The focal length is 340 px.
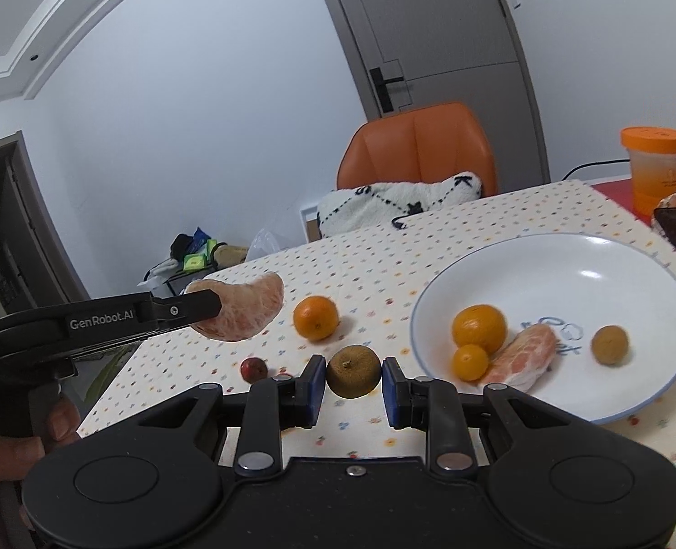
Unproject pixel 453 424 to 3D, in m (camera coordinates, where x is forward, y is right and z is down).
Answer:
(0.070, 0.026, 0.035)

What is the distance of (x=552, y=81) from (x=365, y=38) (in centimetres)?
91.2

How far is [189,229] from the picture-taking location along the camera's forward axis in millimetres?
2020

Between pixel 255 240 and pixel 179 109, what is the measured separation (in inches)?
36.92

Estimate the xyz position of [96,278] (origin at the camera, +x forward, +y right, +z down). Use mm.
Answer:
(2339, -2048, 19)

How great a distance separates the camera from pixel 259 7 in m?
1.352

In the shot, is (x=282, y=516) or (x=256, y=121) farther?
(x=256, y=121)

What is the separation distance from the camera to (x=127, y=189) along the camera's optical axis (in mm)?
1937

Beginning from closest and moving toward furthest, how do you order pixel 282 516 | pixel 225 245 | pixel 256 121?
1. pixel 282 516
2. pixel 256 121
3. pixel 225 245

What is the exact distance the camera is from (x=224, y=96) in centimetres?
161.5

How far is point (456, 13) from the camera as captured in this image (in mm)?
1239

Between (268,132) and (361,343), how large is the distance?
166.2 centimetres

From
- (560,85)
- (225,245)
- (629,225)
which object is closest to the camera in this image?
(629,225)

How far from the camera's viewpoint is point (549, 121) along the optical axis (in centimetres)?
130.8

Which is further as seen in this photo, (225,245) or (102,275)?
(102,275)

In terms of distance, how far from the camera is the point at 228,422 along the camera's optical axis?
0.289 ft

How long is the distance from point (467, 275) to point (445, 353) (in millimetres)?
88

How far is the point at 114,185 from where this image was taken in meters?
1.932

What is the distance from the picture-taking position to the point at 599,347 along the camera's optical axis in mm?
165

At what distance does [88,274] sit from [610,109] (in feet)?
11.296

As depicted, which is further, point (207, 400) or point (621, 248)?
point (621, 248)

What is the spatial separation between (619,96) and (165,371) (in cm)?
135.5

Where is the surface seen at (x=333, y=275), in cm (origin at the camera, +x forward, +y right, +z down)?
(44.7, -0.7, 0.1)
